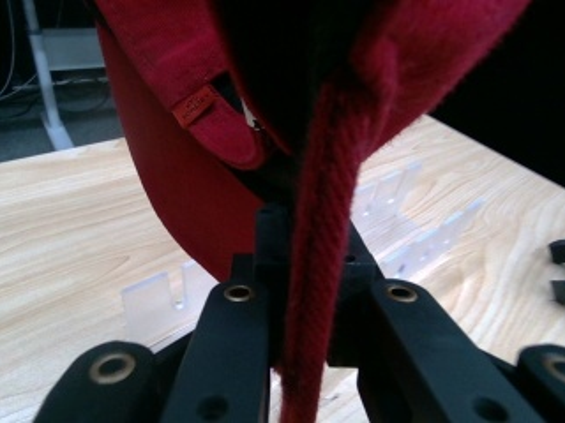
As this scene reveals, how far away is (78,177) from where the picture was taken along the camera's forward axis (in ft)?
1.195

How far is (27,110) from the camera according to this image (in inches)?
64.13

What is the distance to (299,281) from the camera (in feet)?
0.210

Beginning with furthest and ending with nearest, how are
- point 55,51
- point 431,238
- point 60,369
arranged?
point 55,51
point 431,238
point 60,369

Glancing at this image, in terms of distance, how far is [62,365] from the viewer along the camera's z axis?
22.8 centimetres

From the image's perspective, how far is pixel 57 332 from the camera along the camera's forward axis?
0.797ft

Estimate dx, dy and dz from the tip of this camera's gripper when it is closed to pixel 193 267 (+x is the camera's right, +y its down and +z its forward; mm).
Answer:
(-57, 28, 117)

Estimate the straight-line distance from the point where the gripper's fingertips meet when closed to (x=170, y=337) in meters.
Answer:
0.181

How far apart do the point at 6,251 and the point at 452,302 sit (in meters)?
0.367

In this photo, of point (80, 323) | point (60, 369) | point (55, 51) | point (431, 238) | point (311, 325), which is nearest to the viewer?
point (311, 325)

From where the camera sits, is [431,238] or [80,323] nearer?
[80,323]

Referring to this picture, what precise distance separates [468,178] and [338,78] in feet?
1.668

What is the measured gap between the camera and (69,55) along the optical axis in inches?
57.92

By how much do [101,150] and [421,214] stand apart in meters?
0.356

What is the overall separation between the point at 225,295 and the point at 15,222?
12.42 inches

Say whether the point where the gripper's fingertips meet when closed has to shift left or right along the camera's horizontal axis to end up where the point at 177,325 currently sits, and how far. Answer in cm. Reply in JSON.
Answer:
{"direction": "left", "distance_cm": 7.5}

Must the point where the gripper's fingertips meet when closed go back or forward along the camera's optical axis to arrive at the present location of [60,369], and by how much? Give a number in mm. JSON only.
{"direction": "forward", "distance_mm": 114}

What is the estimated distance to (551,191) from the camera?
1.701ft

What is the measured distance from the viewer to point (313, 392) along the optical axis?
7.0 cm

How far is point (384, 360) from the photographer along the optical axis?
6.8 centimetres

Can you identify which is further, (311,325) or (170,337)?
(170,337)

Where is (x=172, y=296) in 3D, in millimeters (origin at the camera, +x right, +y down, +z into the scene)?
(-69, 54, 235)

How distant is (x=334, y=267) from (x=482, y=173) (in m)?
0.532

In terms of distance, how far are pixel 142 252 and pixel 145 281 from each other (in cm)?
10.6

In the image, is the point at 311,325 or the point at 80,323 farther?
the point at 80,323

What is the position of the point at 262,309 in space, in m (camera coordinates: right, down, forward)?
(-0.004, 0.018, 0.068)

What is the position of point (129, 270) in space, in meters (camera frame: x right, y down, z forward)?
(-0.120, 0.046, 0.292)
